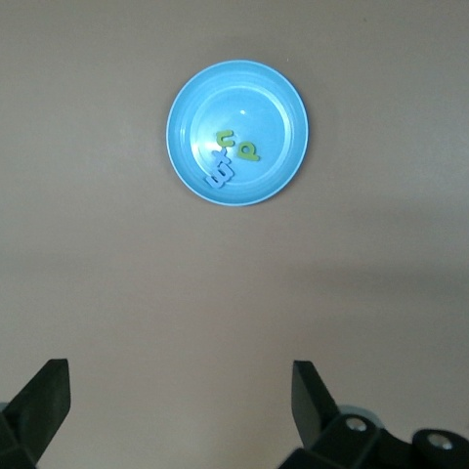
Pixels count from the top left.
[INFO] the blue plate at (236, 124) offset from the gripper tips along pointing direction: 40 centimetres
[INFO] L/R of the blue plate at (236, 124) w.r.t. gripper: right
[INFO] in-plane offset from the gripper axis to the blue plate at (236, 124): right: 6 centimetres, then up: 19 centimetres
